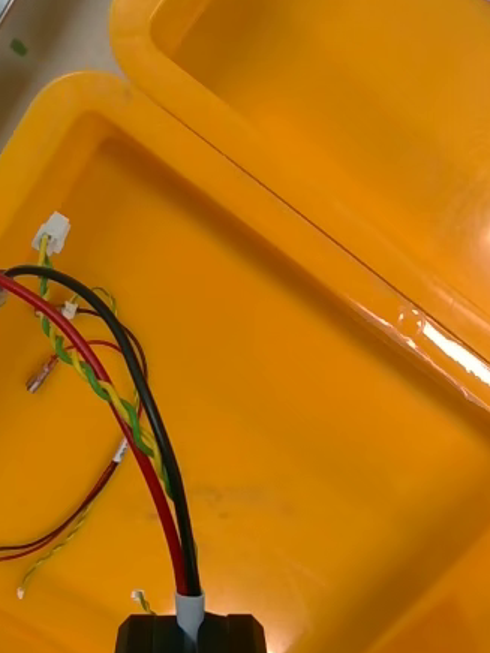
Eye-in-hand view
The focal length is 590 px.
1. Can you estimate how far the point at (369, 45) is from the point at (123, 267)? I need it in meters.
About 0.156 meters
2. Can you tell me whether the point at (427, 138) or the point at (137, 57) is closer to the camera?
The point at (137, 57)
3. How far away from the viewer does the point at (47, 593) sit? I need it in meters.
About 0.339 meters
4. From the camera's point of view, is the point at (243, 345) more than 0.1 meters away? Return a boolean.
True
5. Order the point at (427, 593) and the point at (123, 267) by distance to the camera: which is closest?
The point at (123, 267)
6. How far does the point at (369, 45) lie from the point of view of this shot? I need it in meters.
About 0.283 meters
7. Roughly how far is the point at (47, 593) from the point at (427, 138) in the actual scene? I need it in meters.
About 0.327 meters
